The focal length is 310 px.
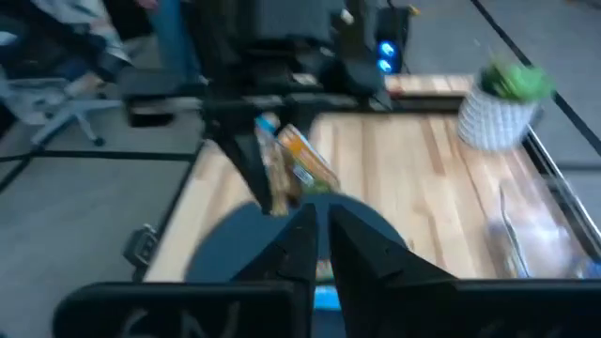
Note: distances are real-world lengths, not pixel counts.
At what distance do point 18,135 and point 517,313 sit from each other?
2.971m

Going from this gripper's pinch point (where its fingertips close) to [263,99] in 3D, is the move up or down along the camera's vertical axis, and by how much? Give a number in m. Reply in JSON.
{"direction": "up", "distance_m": 0.066}

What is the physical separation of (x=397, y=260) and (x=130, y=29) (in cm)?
372.1

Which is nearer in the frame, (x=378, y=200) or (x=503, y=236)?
(x=503, y=236)

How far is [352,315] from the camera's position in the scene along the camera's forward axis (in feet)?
0.255

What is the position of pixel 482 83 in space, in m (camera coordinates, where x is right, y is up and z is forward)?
(0.372, 0.169, 0.614)

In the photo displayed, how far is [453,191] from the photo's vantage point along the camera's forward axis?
597 mm

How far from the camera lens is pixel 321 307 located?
1.460 feet

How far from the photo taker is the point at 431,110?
0.761m

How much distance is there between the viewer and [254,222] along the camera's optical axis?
1.875 ft

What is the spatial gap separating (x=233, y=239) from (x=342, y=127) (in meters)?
0.381

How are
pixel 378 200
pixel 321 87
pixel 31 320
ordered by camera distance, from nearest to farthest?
pixel 321 87 < pixel 378 200 < pixel 31 320

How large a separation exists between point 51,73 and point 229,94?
6.783 feet

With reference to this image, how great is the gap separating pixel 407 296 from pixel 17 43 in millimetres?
2526

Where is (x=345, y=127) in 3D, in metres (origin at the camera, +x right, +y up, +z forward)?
(0.114, 0.097, 0.754)

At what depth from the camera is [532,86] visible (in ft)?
1.861

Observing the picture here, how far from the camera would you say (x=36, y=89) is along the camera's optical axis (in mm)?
1828

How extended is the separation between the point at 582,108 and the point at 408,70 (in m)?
1.175

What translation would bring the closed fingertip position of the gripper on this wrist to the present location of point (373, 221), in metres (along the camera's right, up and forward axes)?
(0.126, -0.081, 0.449)

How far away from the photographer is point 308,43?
0.187 meters

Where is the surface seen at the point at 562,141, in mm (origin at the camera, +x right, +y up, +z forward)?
(1597, 153, 1827)

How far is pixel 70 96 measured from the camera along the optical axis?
216.7 centimetres

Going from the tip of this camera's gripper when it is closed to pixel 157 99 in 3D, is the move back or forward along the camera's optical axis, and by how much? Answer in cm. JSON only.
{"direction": "forward", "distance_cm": 7.0}

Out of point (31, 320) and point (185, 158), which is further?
point (185, 158)

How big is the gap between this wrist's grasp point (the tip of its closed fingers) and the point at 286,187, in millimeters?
75

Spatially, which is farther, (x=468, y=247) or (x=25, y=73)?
(x=25, y=73)

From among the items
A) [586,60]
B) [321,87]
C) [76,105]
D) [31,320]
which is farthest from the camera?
[586,60]
